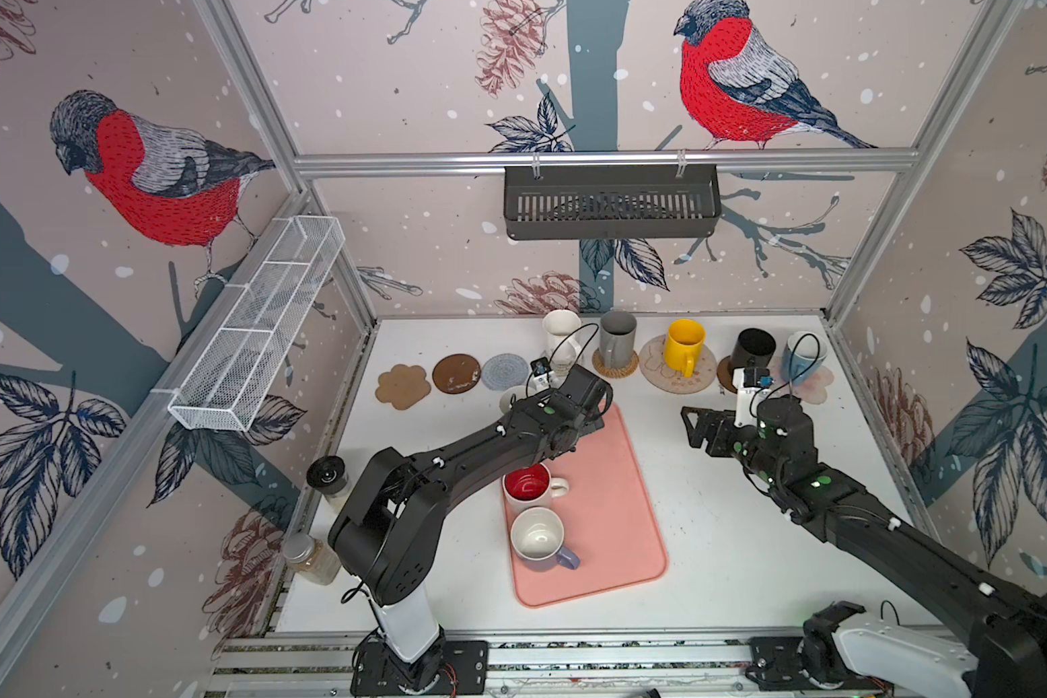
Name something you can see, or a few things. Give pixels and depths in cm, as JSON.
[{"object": "tan paw shaped coaster", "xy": [402, 386], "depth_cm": 110.3}, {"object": "dark brown glossy coaster", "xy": [459, 373], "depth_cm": 111.2}, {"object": "grey mug", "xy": [618, 328], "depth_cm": 107.7}, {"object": "yellow mug", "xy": [683, 346], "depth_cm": 105.8}, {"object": "black hanging wire basket", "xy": [568, 202], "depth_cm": 108.1}, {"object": "white wire mesh shelf", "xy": [234, 370], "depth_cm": 72.9}]
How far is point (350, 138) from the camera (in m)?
0.929
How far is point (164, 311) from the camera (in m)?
0.697
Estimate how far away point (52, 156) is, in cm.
54.1
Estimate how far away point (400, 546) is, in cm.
45.9
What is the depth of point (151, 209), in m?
0.661
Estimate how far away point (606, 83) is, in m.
0.875
